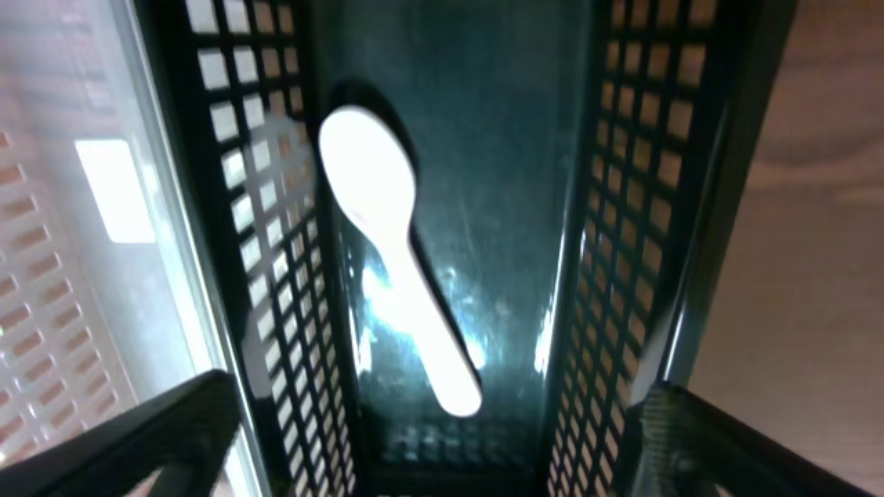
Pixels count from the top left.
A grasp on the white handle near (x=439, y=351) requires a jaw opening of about 19 mm.
